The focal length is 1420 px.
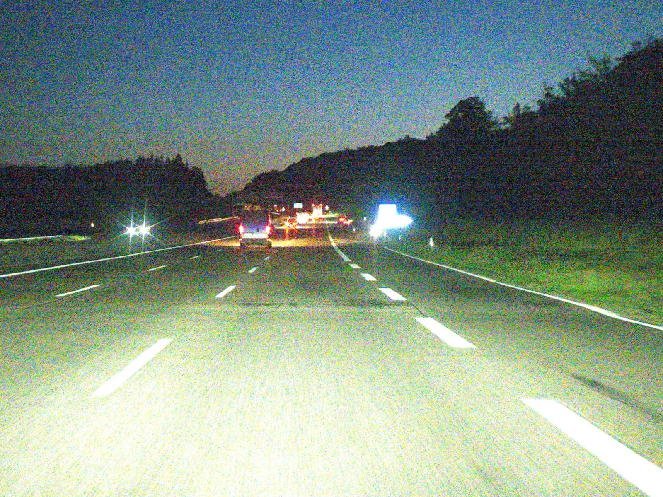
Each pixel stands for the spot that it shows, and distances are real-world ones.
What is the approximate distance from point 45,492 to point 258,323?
1474 cm

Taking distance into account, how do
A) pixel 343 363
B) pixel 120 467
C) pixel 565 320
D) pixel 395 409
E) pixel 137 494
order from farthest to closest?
1. pixel 565 320
2. pixel 343 363
3. pixel 395 409
4. pixel 120 467
5. pixel 137 494

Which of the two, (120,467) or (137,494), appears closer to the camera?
(137,494)

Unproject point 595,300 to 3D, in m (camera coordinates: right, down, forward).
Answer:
(5.53, 1.09, 29.86)

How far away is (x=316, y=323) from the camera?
23099 mm

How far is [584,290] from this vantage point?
31730 mm

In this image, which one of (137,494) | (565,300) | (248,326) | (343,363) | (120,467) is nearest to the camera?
(137,494)

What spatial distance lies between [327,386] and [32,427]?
12.1ft

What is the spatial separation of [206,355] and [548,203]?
4715 cm

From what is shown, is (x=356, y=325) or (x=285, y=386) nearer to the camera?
(x=285, y=386)

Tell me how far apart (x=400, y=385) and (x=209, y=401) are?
219 cm

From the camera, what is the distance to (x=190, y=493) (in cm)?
843

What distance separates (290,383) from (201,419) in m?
2.65

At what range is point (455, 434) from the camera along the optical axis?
35.7 feet

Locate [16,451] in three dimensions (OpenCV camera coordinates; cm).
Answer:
(-219, 140, 983)

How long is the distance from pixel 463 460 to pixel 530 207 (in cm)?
5598

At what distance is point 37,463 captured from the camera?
371 inches

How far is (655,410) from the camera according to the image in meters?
12.3

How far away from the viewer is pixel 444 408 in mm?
12417

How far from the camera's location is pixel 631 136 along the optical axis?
178ft

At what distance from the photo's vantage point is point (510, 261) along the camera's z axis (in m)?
48.6

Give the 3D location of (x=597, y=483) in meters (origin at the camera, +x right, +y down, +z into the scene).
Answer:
(1.65, 1.45, 8.85)

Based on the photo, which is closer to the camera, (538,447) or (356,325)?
(538,447)
